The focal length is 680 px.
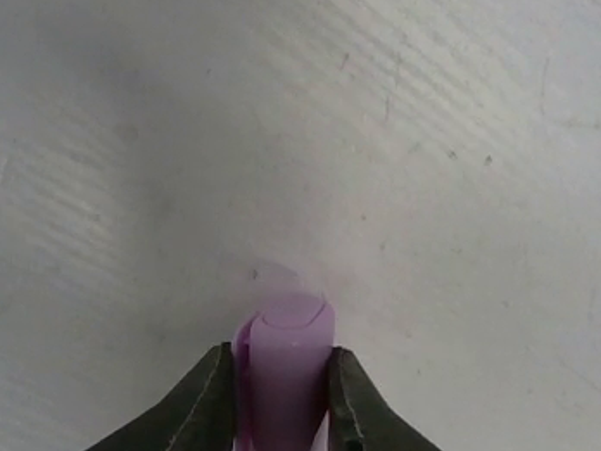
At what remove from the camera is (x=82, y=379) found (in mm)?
154

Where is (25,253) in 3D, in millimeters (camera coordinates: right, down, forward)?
(-59, 6, 144)

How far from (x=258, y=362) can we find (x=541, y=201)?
76mm

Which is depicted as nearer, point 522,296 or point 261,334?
point 261,334

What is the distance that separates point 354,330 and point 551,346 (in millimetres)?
52

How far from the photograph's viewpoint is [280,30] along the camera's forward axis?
0.454 feet

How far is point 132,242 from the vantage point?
0.147 meters

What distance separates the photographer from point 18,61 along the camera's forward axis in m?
0.133

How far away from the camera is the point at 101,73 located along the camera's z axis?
0.136 metres

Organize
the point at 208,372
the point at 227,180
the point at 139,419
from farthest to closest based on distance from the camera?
the point at 227,180
the point at 208,372
the point at 139,419

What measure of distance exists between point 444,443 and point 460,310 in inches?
1.52

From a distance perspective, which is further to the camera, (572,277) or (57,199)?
(572,277)

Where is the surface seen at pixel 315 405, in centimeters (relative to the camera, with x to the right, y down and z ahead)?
(0.3, 3.7, 13.8)

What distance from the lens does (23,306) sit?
0.148 m

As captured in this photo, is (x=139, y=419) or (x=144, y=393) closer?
(x=139, y=419)

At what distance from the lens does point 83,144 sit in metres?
0.139

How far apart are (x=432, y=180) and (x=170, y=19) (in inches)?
2.53

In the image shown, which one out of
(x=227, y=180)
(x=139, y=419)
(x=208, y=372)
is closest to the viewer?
(x=139, y=419)

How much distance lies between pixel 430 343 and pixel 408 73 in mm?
64

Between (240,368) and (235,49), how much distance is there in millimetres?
64

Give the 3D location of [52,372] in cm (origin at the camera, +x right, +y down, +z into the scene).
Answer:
(-5.7, 3.4, 15.3)

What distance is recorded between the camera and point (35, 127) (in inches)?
5.40

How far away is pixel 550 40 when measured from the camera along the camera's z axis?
14.6 cm
